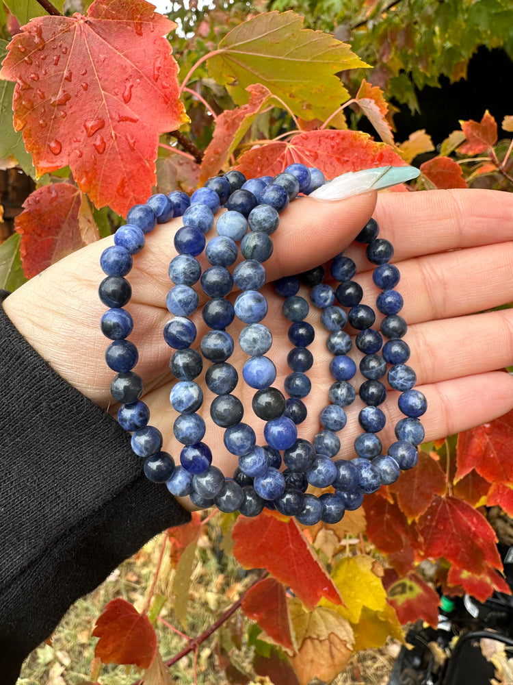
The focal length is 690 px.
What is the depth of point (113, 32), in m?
0.199
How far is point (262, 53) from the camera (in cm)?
23.3
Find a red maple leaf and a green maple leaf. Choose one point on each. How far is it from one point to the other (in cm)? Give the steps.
Red maple leaf: at (320, 154), depth ≈ 22.9 cm
Green maple leaf: at (284, 64), depth ≈ 23.2 cm
Difference in the image plane ≈ 3.3 cm
Depth difference = 23.2 - 22.9 = 0.3 cm
Total distance = sqrt(difference in the image plane^2 + depth difference^2) = sqrt(3.3^2 + 0.3^2) = 3.3 cm
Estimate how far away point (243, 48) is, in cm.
23.3
